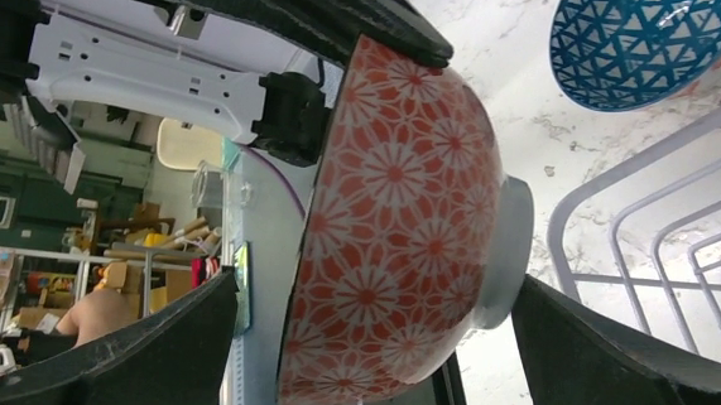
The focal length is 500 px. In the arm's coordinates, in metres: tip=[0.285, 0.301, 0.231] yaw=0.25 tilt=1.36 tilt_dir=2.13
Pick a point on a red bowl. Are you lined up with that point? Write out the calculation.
Red bowl: at (394, 206)
Going straight down, the gripper lands at: (695, 331)
Error right in the image ≈ 0.045 m (as if seen from straight overhead; perspective puts the point's pixel left of the landing spot)
Error up in the image ≈ 0.006 m
Image right, in the arm's axes = (cos(yaw), sin(yaw)) = (cos(0.25), sin(0.25)) = (0.969, 0.247)
Image up, in the arm's axes = (-sin(yaw), cos(yaw)) = (-0.247, 0.969)
Move = error right × image right + error up × image up = 0.045 × (0.969, 0.247) + 0.006 × (-0.247, 0.969) = (0.042, 0.017) m
Goal = tip + move = (0.285, 0.301) + (0.042, 0.017) = (0.327, 0.318) m
Distance to move = √(0.042² + 0.017²) = 0.045 m
Lined up (within 0.02 m)? 0.045 ≥ 0.02, so no
